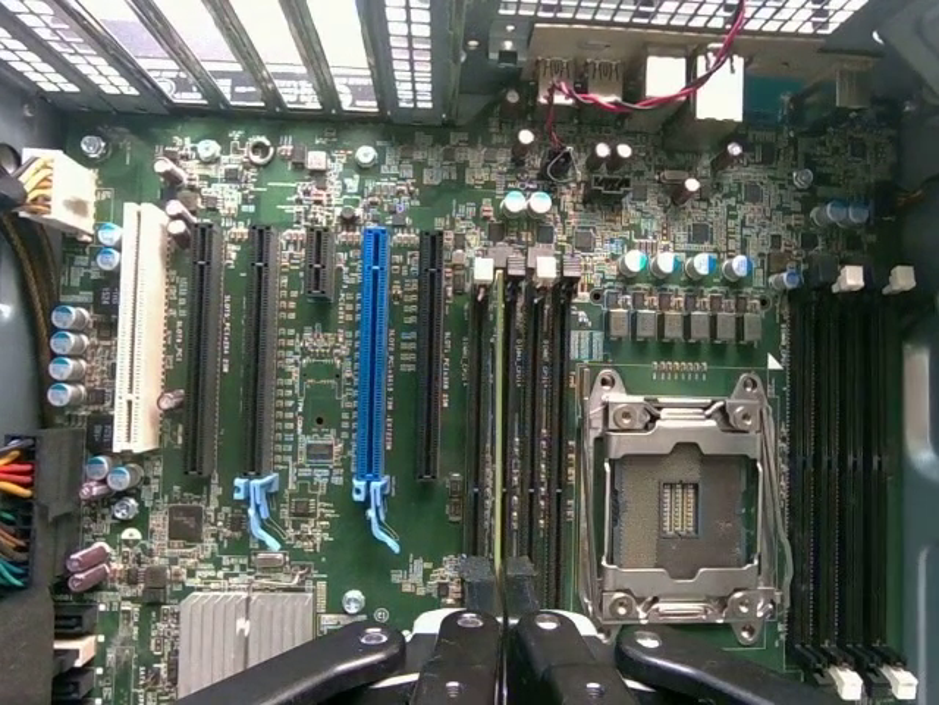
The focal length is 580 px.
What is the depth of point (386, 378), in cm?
21.6
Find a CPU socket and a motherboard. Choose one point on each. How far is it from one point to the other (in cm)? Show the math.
CPU socket: pixel (678, 507), depth ≈ 21.9 cm
Motherboard: pixel (704, 193), depth ≈ 22.6 cm
Offset in the image plane ≈ 12.2 cm
Depth offset = 22.6 - 21.9 = 0.7 cm
Straight-line distance = √(offset in the image plane² + depth offset²) = √(12.2² + 0.7²) = 12.2 cm
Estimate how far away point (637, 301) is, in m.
0.222
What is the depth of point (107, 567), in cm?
20.7
